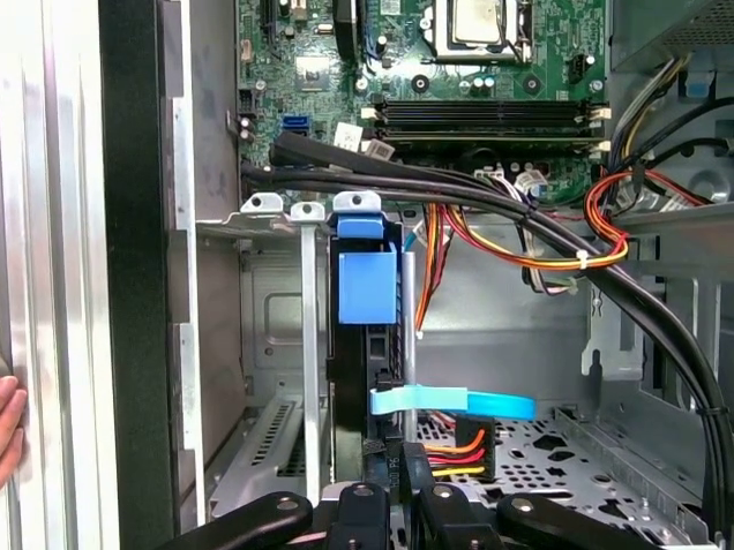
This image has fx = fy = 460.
Prompt: Any idea how far the drive cage seen at x=274, y=218 is from the surface at x=352, y=477?
Response: 10.4 cm

Prompt: Estimate the distance that separates the surface at x=511, y=359 and the disk seen at x=365, y=344.
Response: 19.0 cm

Prompt: What's the as-the-crow-flies distance from the surface at x=631, y=213 to the surface at x=160, y=241?
Response: 27.1 cm

Prompt: Can you see whether the disk seen at x=365, y=344 or the surface at x=225, y=167 is farther from the camera?
Response: the surface at x=225, y=167

